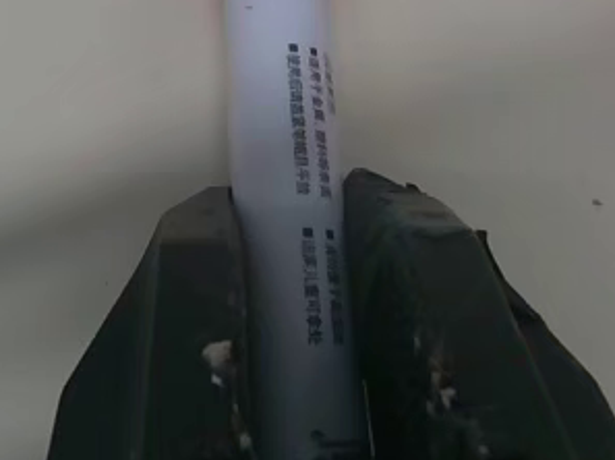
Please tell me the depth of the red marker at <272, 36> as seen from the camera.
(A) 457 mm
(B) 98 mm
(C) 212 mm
(B) 98 mm
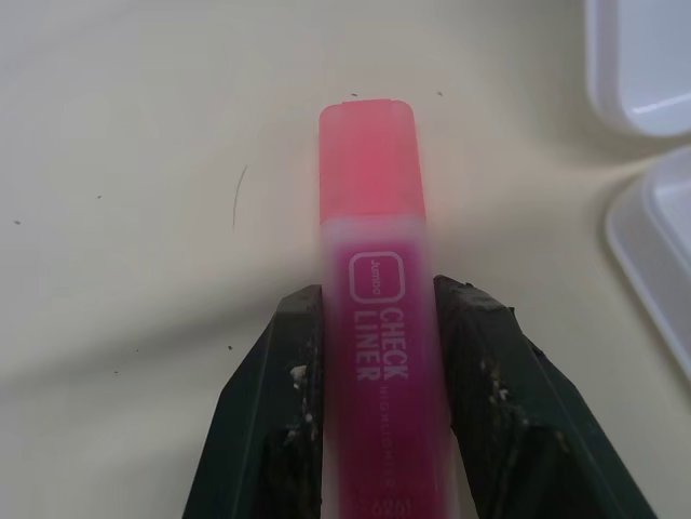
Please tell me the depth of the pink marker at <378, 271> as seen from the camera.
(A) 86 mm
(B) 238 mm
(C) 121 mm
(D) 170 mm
(A) 86 mm
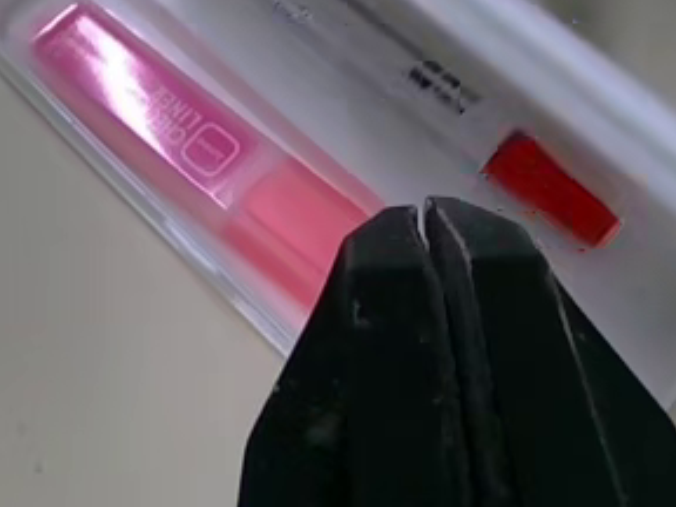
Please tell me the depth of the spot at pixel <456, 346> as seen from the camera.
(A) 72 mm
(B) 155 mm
(A) 72 mm
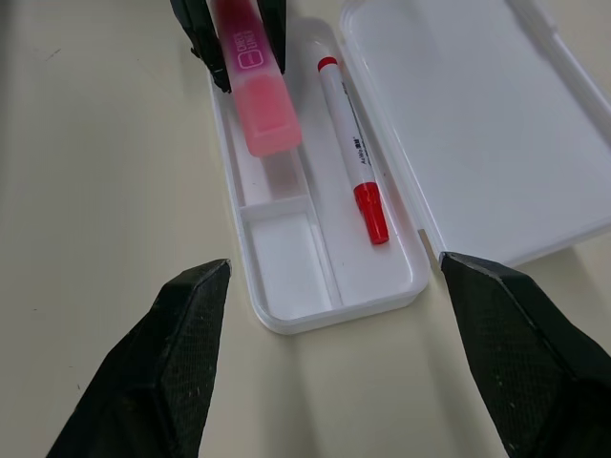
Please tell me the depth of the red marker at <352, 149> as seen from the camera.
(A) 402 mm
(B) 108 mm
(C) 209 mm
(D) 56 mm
(C) 209 mm
